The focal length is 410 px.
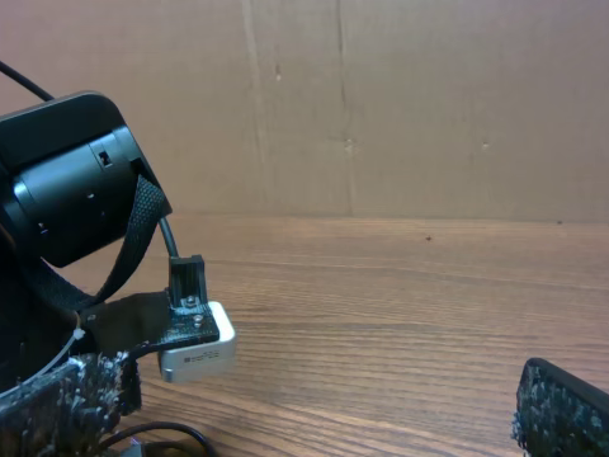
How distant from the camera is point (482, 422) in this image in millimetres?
290

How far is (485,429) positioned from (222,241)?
441 millimetres

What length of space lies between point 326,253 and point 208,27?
0.382 metres

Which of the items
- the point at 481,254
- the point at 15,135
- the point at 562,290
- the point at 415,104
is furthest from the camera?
the point at 415,104

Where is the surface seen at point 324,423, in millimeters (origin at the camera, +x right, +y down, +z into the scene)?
(15, 146, 307)

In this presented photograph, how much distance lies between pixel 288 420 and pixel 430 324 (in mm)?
165

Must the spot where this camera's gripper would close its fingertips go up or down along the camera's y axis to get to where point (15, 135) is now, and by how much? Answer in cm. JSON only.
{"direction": "up", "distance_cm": 7.1}

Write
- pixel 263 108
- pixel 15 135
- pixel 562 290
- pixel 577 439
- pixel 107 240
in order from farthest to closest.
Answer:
pixel 263 108
pixel 562 290
pixel 107 240
pixel 15 135
pixel 577 439

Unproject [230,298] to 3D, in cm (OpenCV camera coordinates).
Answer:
(-8.5, 8.1, 47.9)

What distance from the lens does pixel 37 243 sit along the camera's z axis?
172 mm

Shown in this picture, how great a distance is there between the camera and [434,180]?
591 mm

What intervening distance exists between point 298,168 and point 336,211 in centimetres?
9.2

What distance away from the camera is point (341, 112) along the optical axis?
0.599 m

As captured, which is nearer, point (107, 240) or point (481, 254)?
point (107, 240)

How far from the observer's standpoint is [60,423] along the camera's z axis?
76mm

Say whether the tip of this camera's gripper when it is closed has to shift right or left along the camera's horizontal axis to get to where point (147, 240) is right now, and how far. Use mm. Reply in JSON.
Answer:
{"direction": "left", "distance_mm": 75}

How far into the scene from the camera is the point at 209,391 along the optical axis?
352 mm

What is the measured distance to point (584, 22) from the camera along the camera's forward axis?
18.10 inches

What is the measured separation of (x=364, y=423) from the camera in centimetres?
30.3

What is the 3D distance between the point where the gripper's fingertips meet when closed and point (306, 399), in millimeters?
258

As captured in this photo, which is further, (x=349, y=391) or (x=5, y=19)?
(x=5, y=19)

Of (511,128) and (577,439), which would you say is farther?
(511,128)

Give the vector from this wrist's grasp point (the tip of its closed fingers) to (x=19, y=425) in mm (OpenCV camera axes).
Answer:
(-49, -3, -28)

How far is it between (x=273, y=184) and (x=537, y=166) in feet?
1.284

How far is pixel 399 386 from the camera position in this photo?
1.085ft

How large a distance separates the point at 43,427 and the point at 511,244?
0.538m

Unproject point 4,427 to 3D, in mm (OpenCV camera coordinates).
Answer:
(-46, 31, 65)
